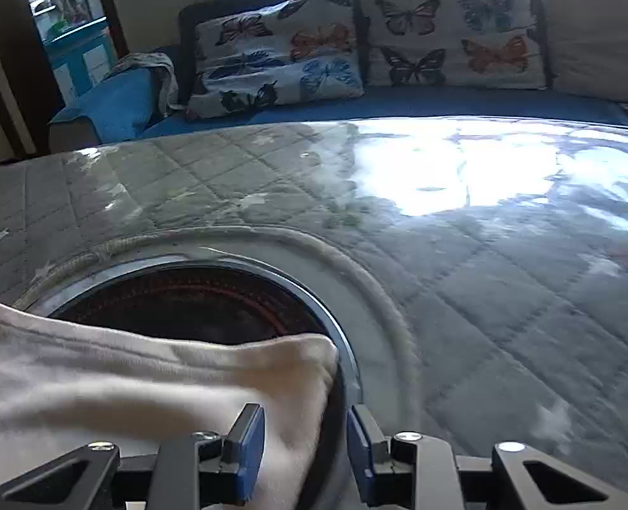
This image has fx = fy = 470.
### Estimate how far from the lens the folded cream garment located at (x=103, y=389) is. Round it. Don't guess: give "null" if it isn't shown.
Its depth is about 0.22 m.

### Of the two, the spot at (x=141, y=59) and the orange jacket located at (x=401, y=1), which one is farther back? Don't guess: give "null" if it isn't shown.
null

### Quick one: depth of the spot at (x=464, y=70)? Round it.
Looks like 1.44 m.

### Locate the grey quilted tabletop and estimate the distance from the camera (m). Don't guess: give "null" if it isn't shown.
(x=589, y=320), 0.21 m

